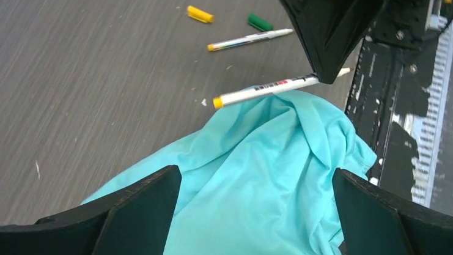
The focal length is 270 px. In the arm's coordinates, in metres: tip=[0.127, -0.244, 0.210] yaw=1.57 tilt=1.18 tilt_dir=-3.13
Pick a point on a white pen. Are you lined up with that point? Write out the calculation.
White pen: at (290, 84)
Going straight down, the gripper lands at: (259, 200)
Gap right in the image ≈ 0.029 m
Gap up in the image ≈ 0.091 m
Image right, in the arm's axes = (cos(yaw), sin(yaw)) = (cos(1.57), sin(1.57)) = (0.001, 1.000)
Image up, in the arm's axes = (-sin(yaw), cos(yaw)) = (-1.000, 0.001)
Move = gap right · image right + gap up · image up = 0.029 · (0.001, 1.000) + 0.091 · (-1.000, 0.001) = (-0.091, 0.029) m
New position = tip + move = (0.127, -0.244) + (-0.091, 0.029) = (0.036, -0.215) m
Distance to move = √((-0.091)² + 0.029²) = 0.096 m
Lined up (within 0.02 m)? 0.096 ≥ 0.02, so no
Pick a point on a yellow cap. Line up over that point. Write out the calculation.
Yellow cap: at (198, 14)
Going straight down, the gripper lands at: (259, 200)
Gap right in the image ≈ -0.093 m
Gap up in the image ≈ 0.279 m
Image right, in the arm's axes = (cos(yaw), sin(yaw)) = (cos(1.57), sin(1.57)) = (0.001, 1.000)
Image up, in the arm's axes = (-sin(yaw), cos(yaw)) = (-1.000, 0.001)
Move = gap right · image right + gap up · image up = -0.093 · (0.001, 1.000) + 0.279 · (-1.000, 0.001) = (-0.279, -0.093) m
New position = tip + move = (0.127, -0.244) + (-0.279, -0.093) = (-0.152, -0.337) m
Distance to move = √((-0.279)² + (-0.093)²) = 0.294 m
Lined up already (within 0.02 m)? 0.294 ≥ 0.02, so no
